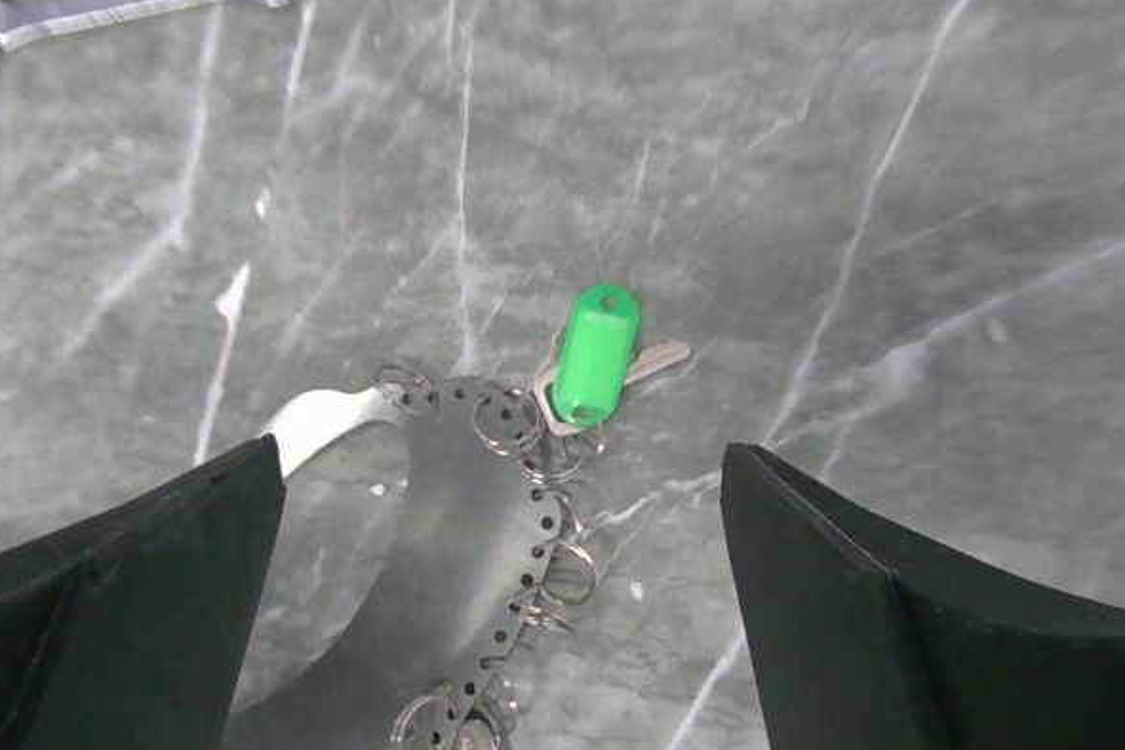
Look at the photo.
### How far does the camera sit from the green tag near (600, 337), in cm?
It's 27.3 cm away.

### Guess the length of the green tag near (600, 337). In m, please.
It's about 0.049 m long.

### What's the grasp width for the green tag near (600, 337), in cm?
2.2 cm

